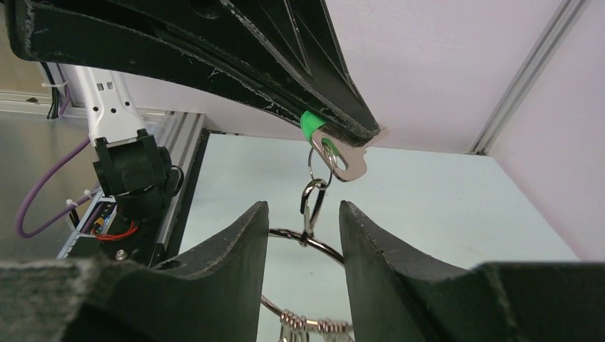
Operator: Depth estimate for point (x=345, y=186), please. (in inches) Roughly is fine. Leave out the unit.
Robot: 24
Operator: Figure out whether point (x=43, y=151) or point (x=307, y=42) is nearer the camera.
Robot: point (x=307, y=42)
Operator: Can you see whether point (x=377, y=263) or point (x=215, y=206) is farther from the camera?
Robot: point (x=215, y=206)
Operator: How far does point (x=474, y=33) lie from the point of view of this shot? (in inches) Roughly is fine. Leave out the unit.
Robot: 25
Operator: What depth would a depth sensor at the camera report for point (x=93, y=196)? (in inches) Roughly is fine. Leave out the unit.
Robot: 20
